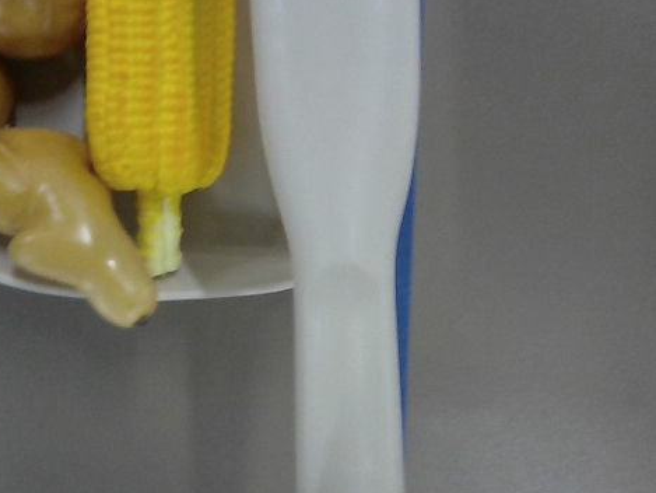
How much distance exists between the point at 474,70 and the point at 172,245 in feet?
0.445

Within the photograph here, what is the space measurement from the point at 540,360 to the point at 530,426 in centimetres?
3.0

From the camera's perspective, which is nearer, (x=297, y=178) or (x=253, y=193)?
(x=297, y=178)

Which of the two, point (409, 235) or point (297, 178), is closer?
point (297, 178)

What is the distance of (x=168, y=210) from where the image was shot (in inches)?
8.97

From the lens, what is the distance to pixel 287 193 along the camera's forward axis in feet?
0.462

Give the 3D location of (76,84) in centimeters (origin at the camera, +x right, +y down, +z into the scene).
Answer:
(-10.2, -6.6, 25.6)

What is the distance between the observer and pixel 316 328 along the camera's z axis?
14.0 cm

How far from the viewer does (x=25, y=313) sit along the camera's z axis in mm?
274

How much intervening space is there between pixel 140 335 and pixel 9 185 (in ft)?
0.311

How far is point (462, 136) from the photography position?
0.261 metres

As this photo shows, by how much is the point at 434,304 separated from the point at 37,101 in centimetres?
18.4

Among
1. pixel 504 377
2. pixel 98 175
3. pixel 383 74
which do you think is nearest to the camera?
pixel 383 74

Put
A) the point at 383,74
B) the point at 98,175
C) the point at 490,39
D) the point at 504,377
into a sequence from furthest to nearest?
1. the point at 504,377
2. the point at 490,39
3. the point at 98,175
4. the point at 383,74

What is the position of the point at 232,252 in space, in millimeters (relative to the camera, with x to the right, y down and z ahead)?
(-39, 3, 265)

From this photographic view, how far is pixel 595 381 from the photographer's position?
282 mm

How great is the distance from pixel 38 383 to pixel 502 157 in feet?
0.721

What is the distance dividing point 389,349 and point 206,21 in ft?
0.428

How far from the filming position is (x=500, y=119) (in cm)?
25.9

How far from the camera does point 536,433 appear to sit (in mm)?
286

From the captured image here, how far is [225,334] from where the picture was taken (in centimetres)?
27.7

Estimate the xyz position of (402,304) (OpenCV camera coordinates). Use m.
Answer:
(0.031, 0.024, 0.274)

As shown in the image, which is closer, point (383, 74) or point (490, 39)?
point (383, 74)
